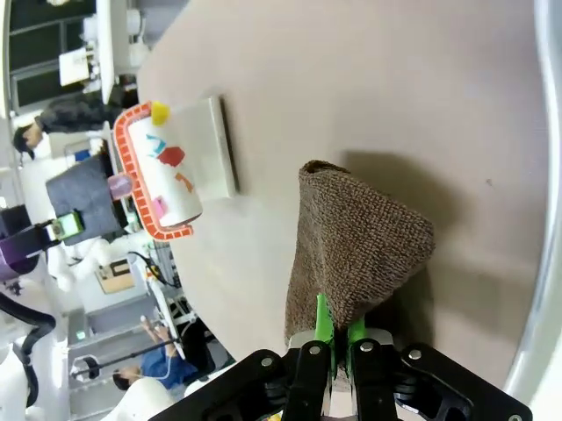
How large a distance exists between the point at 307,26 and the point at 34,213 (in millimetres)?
5559

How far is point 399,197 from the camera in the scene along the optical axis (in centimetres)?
16.1

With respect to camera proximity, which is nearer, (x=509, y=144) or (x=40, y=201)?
(x=509, y=144)

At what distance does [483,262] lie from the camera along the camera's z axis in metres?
0.126

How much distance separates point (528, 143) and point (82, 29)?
19.958ft

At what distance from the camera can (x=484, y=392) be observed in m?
0.065

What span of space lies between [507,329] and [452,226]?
5.9 cm

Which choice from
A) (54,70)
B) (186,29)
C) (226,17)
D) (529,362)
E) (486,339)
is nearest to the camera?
(529,362)

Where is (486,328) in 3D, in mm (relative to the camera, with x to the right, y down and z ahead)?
(105, 54, 130)

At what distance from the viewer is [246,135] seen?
0.284 m

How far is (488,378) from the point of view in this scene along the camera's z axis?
0.426 ft

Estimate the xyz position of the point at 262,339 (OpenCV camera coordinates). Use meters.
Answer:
(-0.018, 0.156, 0.397)

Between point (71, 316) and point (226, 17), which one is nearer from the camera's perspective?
point (226, 17)

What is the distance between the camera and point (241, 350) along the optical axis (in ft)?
1.629

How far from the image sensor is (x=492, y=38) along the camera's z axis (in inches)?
3.62

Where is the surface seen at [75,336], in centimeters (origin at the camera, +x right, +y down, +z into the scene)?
(-321.8, 186.3, 419.6)

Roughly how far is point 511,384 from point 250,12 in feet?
0.999

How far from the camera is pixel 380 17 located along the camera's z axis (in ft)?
0.439

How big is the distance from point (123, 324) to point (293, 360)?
5303 millimetres

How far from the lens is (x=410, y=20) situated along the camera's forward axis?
121 mm

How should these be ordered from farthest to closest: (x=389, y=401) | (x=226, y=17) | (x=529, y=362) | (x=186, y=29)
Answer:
(x=186, y=29) > (x=226, y=17) > (x=529, y=362) > (x=389, y=401)

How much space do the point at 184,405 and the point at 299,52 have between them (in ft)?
0.667
